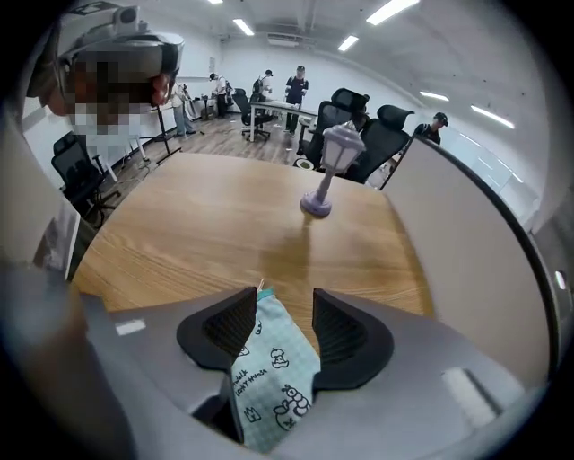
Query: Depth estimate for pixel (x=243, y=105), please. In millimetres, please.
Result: 2249 millimetres, roughly.
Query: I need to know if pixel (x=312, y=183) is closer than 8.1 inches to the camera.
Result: no
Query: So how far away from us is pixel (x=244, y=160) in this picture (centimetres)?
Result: 41.4 centimetres from the camera.
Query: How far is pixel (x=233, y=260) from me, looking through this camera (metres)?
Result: Roughly 0.208 metres from the viewpoint.
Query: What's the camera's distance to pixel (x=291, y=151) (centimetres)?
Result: Its depth is about 254.2 centimetres.
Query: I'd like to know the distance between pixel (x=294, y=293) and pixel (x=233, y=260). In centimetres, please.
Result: Close to 10.9 centimetres.
